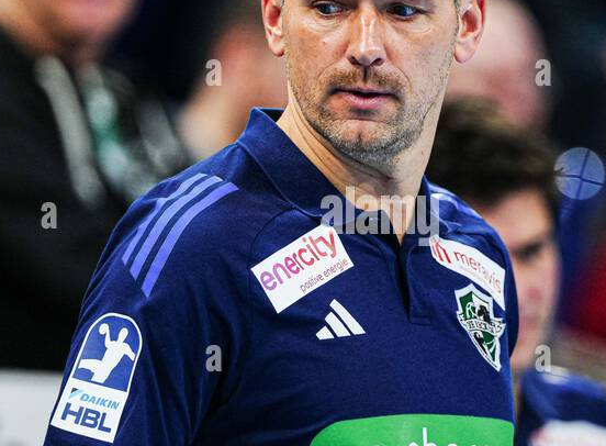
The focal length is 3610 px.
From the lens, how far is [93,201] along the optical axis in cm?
711

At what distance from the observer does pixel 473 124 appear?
5.74 meters

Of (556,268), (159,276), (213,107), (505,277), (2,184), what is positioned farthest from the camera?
(213,107)

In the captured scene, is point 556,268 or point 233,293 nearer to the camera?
point 233,293

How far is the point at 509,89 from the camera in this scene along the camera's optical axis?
8.12 meters

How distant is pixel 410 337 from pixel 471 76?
3.92m

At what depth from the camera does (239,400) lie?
3.84m

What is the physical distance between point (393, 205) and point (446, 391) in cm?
25

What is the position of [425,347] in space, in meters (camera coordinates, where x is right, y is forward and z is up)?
(0.14, 4.04, -0.14)

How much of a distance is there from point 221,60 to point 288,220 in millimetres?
4241

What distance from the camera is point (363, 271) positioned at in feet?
13.2

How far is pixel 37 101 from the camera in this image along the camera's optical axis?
281 inches

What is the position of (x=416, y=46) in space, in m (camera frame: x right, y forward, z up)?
(0.12, 3.97, 0.19)

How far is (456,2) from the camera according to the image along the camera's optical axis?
13.4 feet

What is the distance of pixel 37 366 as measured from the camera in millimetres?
6892

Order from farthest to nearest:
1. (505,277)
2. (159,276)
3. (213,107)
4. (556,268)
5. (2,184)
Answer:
1. (213,107)
2. (2,184)
3. (556,268)
4. (505,277)
5. (159,276)

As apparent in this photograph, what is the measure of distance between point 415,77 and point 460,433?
1.31ft

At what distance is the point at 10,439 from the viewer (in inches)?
267

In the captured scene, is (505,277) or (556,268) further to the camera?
(556,268)

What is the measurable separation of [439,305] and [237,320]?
0.37m

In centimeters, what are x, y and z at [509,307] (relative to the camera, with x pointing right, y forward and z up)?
(26, 456, -11)

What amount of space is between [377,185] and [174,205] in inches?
12.5

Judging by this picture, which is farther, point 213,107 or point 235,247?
point 213,107
